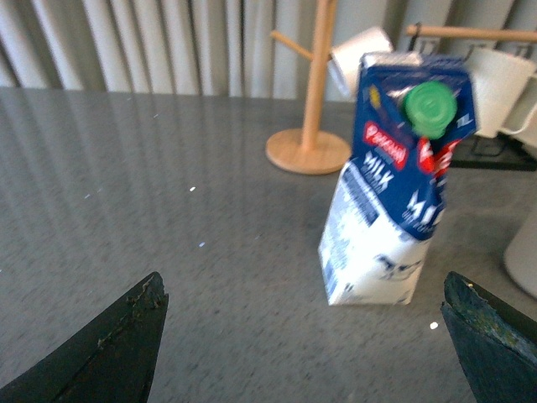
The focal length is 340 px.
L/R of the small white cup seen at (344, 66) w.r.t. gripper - Right
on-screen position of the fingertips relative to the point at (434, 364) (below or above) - Above
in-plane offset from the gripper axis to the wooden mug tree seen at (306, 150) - Right 0.048 m; down 0.107 m
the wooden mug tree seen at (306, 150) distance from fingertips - 0.409 m
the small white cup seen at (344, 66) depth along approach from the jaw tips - 0.357 m
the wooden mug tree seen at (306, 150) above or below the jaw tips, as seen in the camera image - Above
